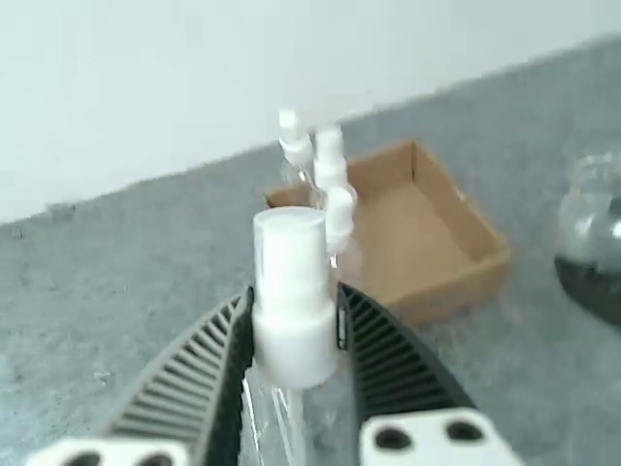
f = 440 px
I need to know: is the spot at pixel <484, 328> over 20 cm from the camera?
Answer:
Yes
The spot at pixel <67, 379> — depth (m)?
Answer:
It's about 0.390 m away.
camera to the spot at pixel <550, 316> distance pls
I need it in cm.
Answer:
Approximately 36.6 cm.
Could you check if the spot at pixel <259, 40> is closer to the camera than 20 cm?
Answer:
No
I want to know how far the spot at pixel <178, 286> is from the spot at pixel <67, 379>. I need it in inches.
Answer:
I get 4.8 in.
